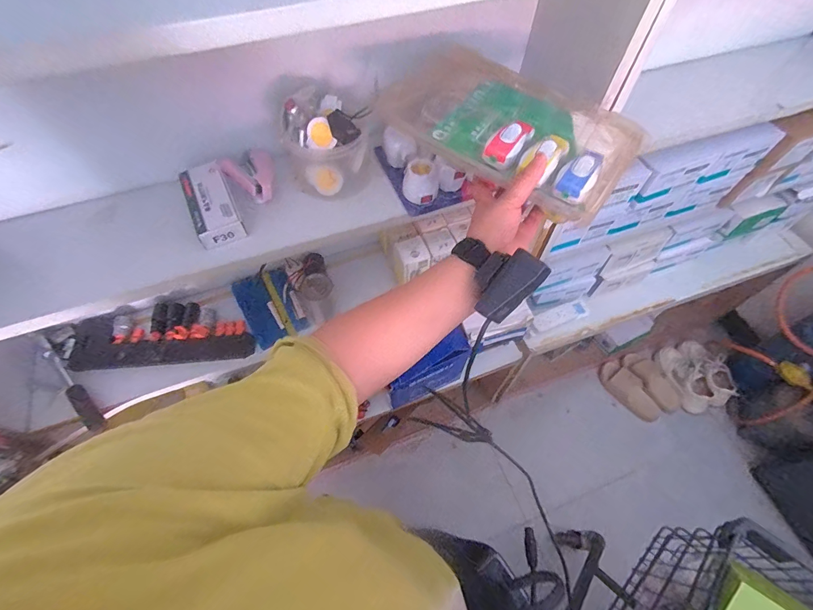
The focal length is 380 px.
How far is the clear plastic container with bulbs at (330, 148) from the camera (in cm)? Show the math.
Edges: (323, 88), (323, 197)
Real size: about 15.2 cm
Apparent size = 197 - 88 = 109 px
Depth = focal length * real size / apparent size = 380 * 15.2 / 109 = 53.0 cm
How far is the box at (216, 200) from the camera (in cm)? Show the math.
Edges: (198, 166), (225, 244)
Real size: about 11.4 cm
Apparent size = sqrt((225 - 198)^2 + (244 - 166)^2) = 83 px
Depth = focal length * real size / apparent size = 380 * 11.4 / 83 = 52.2 cm
